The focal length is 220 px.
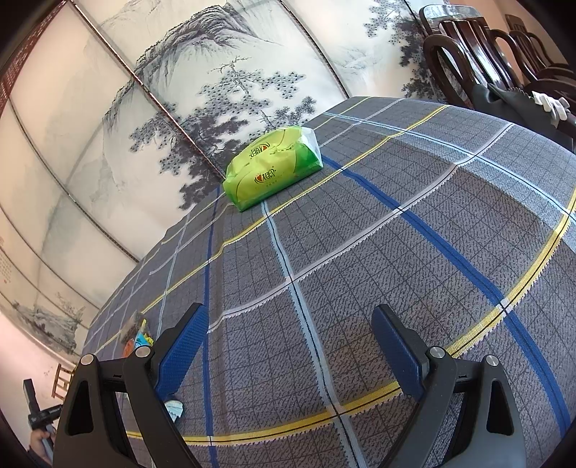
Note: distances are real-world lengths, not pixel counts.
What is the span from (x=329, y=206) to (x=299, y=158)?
8.6 cm

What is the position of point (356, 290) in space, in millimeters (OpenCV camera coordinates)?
(44, 30, 139)

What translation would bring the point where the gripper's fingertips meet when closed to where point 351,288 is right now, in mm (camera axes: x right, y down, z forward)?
(40, -7, 13)

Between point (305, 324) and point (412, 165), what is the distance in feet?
0.571

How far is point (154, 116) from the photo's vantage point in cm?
47.6

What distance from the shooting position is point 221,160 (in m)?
0.612

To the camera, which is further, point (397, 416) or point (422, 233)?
point (422, 233)

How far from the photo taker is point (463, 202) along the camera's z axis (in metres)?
0.125

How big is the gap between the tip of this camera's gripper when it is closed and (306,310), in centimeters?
2.6

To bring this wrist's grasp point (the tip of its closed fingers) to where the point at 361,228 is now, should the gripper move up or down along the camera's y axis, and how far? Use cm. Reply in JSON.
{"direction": "up", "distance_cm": 4.9}

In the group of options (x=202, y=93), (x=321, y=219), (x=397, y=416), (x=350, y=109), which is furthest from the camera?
(x=202, y=93)

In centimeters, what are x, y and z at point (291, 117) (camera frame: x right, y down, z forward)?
(0.7, -39.0, 60.6)

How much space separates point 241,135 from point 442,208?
601 mm

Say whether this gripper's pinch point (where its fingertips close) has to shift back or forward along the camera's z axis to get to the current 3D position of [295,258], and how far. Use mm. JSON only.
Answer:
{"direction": "forward", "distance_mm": 63}

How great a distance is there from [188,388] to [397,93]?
3.223ft

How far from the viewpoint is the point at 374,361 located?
0.100 m

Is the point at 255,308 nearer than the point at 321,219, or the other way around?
the point at 255,308

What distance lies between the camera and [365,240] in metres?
0.161

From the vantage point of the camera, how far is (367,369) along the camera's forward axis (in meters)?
0.099

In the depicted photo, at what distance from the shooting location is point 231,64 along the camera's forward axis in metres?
0.463

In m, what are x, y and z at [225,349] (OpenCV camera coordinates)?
(-0.051, 0.086, 0.160)

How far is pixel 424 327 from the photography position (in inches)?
3.80

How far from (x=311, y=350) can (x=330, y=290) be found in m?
0.044

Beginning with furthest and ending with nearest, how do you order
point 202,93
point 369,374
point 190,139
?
point 190,139 > point 202,93 > point 369,374

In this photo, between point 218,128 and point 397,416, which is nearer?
point 397,416

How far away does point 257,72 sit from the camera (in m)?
0.501

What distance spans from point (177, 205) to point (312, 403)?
2.326 ft
